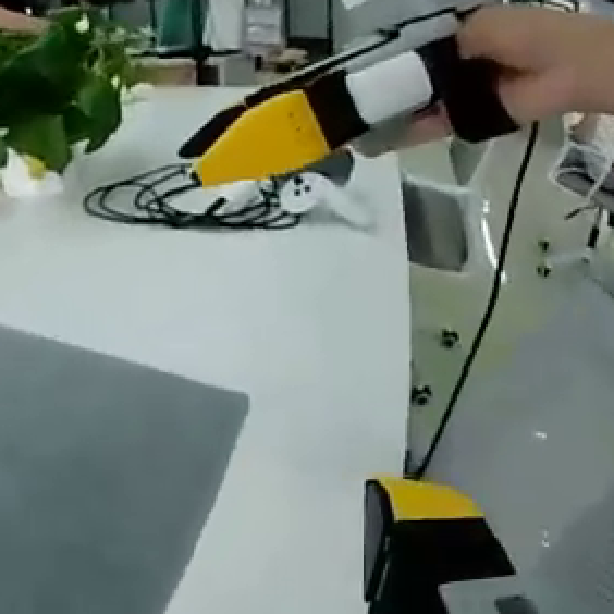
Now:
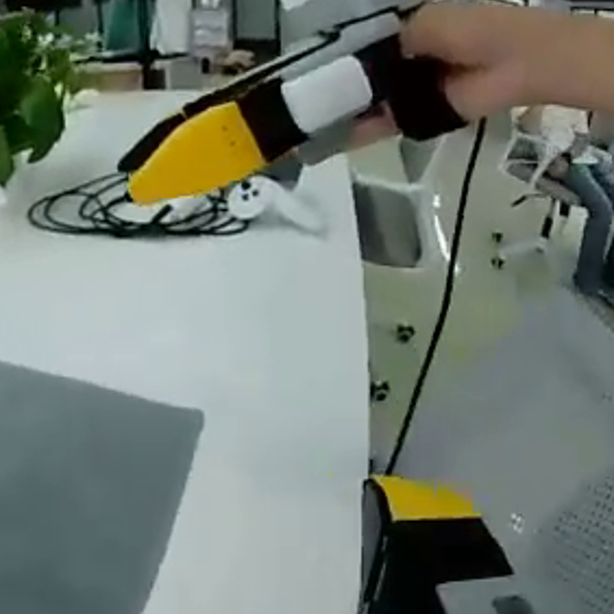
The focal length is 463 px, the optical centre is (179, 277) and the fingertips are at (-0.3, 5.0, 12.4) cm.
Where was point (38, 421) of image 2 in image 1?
[87, 401]
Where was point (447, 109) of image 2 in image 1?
[500, 111]
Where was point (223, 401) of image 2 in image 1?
[269, 390]
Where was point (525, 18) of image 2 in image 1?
[576, 24]
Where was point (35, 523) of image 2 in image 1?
[76, 500]
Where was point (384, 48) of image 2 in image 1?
[442, 48]
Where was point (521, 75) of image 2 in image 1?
[571, 80]
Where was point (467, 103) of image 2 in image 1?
[519, 106]
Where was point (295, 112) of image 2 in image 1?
[358, 103]
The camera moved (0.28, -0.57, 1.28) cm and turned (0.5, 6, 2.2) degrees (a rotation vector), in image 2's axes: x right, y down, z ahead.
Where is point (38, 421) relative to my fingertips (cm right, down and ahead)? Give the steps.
Same point in image 1: (87, 401)
Lens distortion: too large to triangulate
Depth ~ 32.1 cm
Right of the camera ~ -10.5 cm
Down from the camera ~ 10.7 cm
Offset = (right, down, depth) - fingertips = (-10.5, 10.7, 32.1) - (-0.3, 5.0, 12.4) = (-10.2, 5.7, 19.7) cm
If I closed now, would that point be between the fingertips? no
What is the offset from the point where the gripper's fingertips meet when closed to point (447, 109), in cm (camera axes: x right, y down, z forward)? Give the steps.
Same point in image 1: (500, 111)
Lens distortion: too large to triangulate
Depth ~ 18.9 cm
Right of the camera ~ 13.2 cm
Down from the camera ~ -8.2 cm
Offset = (right, down, depth) - fingertips = (13.2, -8.2, 18.9) - (-0.3, 5.0, 12.4) = (13.5, -13.2, 6.5) cm
If I closed now, would that point be between the fingertips? no
